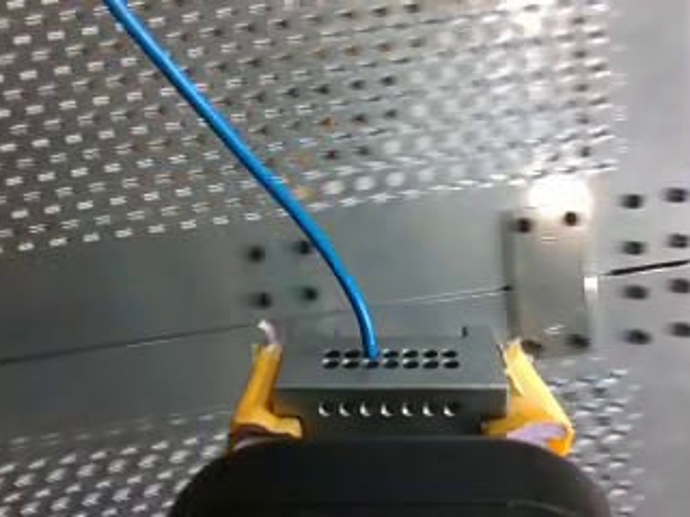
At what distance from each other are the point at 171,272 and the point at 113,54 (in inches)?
5.30

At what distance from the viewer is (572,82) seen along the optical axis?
0.402 m

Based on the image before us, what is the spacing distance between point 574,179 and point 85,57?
0.308m

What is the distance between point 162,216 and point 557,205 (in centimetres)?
24.9

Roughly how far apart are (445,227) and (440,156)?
4.5cm

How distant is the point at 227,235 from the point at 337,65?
0.125 metres

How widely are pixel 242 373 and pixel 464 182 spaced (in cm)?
18.9

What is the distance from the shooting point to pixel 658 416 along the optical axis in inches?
16.91

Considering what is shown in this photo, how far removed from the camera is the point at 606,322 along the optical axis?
420mm

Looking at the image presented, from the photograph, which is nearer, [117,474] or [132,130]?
[132,130]

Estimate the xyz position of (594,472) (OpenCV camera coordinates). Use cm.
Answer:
(17.1, 14.7, 43.4)

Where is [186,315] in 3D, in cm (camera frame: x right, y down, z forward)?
(-10.1, 3.7, 41.9)

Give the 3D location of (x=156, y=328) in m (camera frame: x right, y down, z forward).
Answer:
(-0.120, 0.045, 0.420)

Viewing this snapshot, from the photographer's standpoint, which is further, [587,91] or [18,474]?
[18,474]

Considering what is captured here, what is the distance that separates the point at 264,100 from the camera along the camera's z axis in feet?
1.326

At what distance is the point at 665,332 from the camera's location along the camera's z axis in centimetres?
42.2

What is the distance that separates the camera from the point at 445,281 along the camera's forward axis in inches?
16.42

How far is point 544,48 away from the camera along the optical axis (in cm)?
39.9

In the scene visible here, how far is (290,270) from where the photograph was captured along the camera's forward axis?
41.6cm

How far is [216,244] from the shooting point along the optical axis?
16.30 inches
